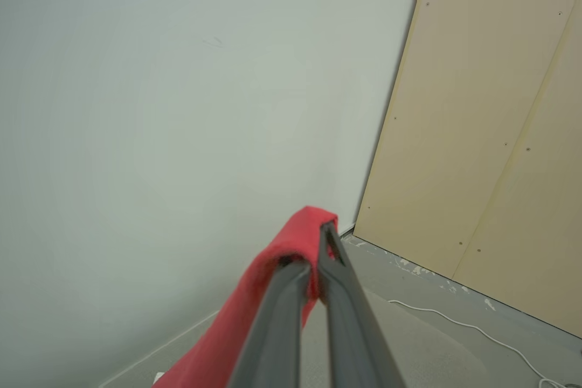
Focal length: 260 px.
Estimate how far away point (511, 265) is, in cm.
109.4
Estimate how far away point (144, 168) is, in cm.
47.4
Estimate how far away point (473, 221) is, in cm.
112.5
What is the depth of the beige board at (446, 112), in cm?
99.7
